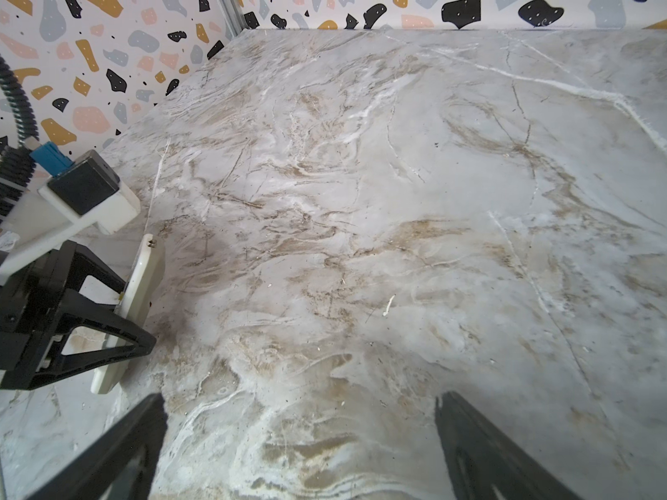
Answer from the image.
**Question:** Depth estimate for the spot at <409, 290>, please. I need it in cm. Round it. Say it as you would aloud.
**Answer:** twenty-four centimetres

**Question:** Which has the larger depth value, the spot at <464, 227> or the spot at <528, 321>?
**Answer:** the spot at <464, 227>

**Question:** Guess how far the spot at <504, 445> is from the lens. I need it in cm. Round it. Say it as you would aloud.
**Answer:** seven centimetres

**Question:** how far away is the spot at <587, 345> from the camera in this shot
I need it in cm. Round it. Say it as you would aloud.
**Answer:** twenty centimetres

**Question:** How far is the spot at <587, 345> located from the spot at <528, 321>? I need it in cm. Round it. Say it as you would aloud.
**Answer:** three centimetres

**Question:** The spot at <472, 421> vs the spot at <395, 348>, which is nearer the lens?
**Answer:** the spot at <472, 421>

